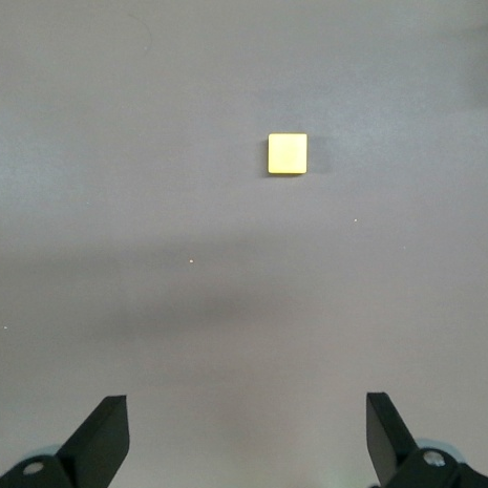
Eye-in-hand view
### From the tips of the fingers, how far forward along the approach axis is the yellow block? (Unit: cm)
~38.4 cm

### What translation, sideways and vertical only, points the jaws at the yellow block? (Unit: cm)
right: 3.1 cm, up: 13.8 cm

